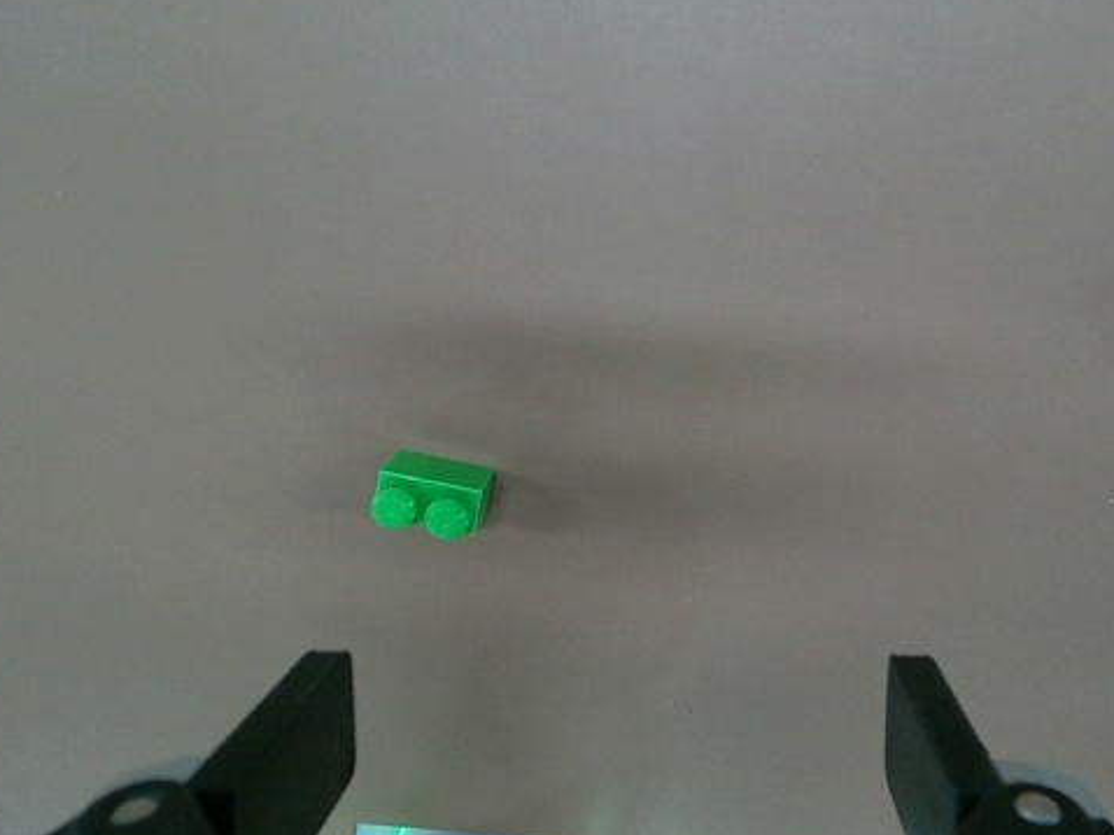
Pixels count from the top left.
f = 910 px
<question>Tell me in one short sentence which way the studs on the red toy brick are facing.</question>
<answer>The toy brick is green, not red, and its studs face the bottom of the photo.</answer>
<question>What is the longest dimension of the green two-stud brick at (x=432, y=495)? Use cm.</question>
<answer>approx. 6.7 cm</answer>
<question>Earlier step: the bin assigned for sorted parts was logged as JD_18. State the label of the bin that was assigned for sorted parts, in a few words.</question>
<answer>JD_18</answer>
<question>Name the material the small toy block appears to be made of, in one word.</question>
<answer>Plastic</answer>
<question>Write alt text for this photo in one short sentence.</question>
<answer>A small toy brick lies on a plain grey surface in front of two dark gripper fingers.</answer>
